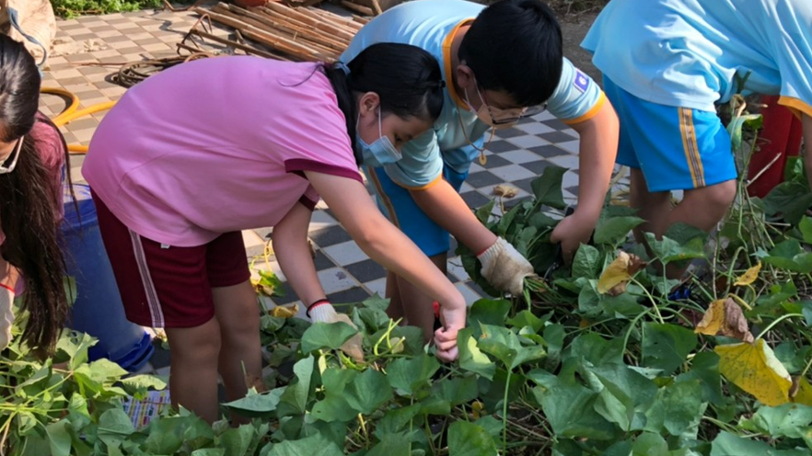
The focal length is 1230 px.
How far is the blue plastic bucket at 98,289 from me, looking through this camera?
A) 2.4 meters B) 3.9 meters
A
